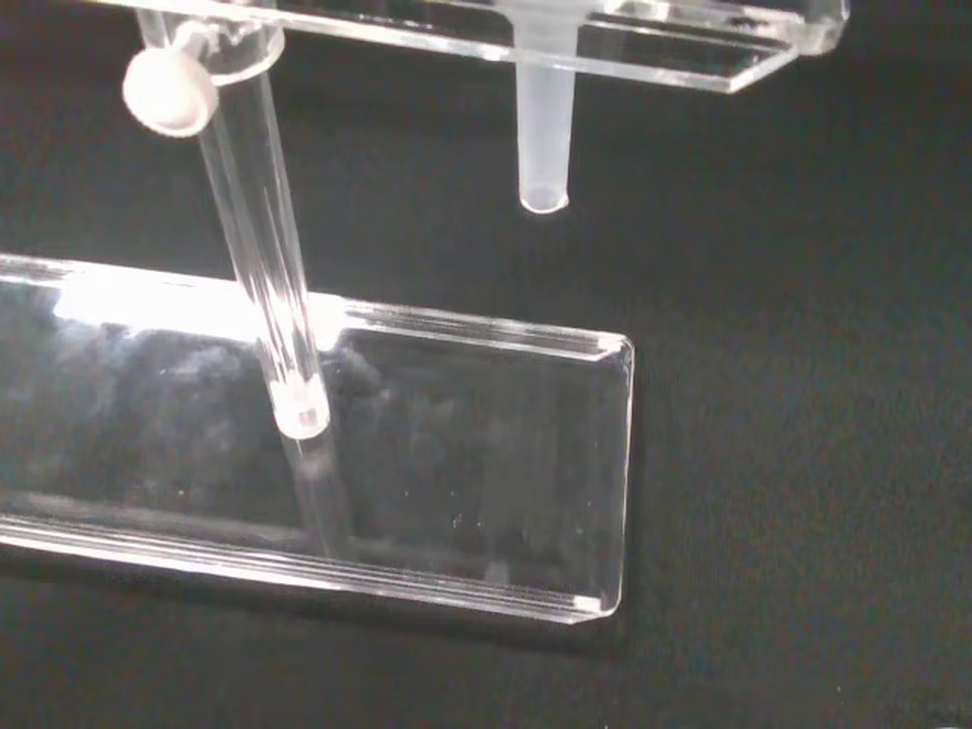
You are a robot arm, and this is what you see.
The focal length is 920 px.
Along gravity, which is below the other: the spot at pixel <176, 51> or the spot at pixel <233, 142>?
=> The spot at pixel <233, 142>.
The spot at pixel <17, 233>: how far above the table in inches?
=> 0.0 inches.
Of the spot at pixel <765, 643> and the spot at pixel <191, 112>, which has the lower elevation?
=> The spot at pixel <765, 643>.
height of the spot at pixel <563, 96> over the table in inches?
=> 5.4 inches.
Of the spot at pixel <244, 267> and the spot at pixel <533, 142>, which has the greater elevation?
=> The spot at pixel <533, 142>.
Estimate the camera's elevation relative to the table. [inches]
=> 9.7 inches.
